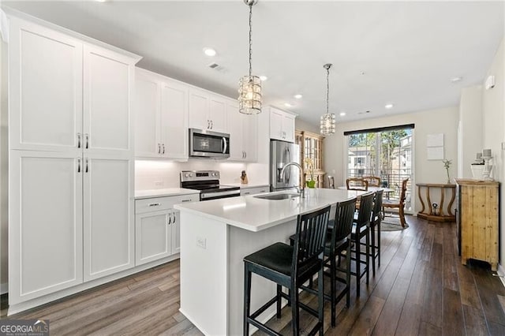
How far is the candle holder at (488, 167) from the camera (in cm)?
297.9
